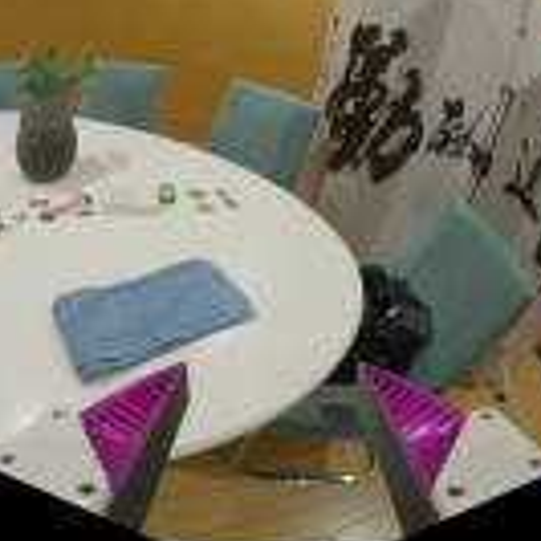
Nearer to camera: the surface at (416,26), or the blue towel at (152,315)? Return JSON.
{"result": "blue towel at (152,315)"}
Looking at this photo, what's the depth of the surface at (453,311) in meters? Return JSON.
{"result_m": 0.85}
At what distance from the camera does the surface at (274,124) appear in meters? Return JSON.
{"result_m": 1.47}
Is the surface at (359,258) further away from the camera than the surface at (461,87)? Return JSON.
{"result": true}
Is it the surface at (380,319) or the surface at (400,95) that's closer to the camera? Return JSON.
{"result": "surface at (380,319)"}
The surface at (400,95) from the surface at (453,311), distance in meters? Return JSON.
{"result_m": 1.13}
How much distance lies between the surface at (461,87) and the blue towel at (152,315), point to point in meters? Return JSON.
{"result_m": 1.57}
